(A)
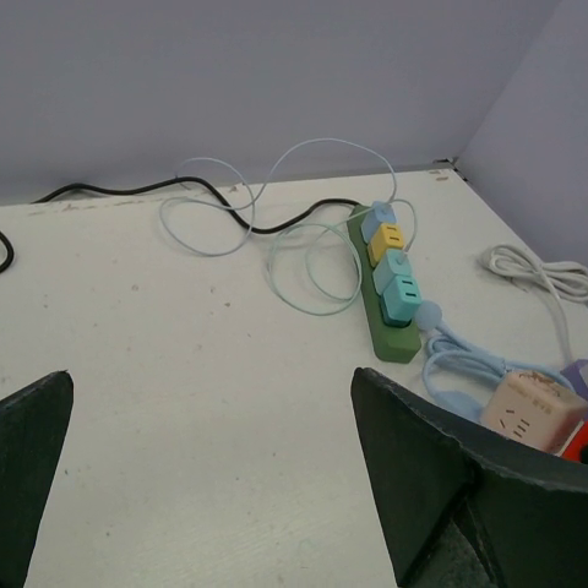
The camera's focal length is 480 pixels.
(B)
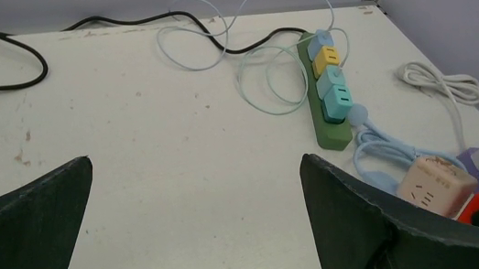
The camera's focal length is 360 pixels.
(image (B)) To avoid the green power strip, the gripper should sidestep left.
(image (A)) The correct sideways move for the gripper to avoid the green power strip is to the left.
